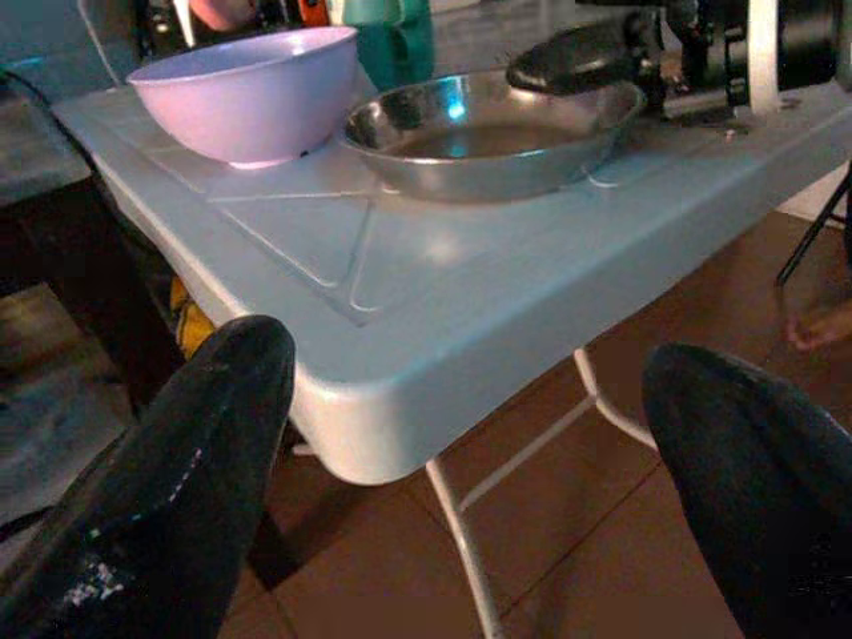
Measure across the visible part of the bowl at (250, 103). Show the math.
Physical size ≈ 12.4 cm
Opposite edges: (158, 122), (354, 83)
Size in pixels = √((354 − 158)² + (122 − 83)²) = 200 px
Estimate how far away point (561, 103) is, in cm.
31.8
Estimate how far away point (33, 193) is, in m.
0.432
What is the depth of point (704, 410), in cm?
8.3
